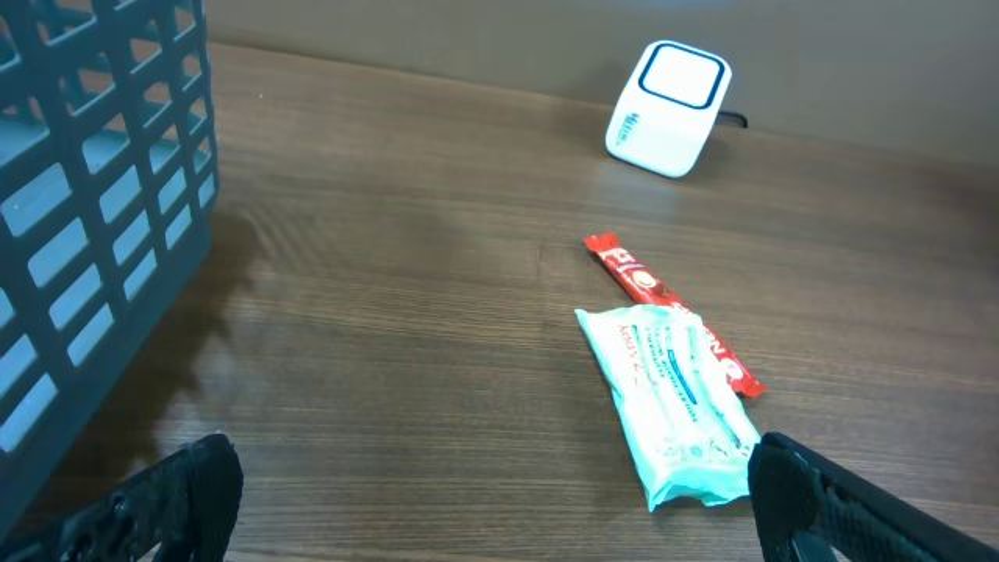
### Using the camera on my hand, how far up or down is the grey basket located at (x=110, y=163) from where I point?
Up: 2.9 centimeters

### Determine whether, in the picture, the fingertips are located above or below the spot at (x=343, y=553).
Above

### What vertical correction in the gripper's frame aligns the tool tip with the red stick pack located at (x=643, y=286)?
Down: 8.5 centimeters

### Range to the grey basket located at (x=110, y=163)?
19.1 centimeters

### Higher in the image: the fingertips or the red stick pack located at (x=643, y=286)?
The red stick pack located at (x=643, y=286)

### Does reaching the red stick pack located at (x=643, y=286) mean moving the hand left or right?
Right

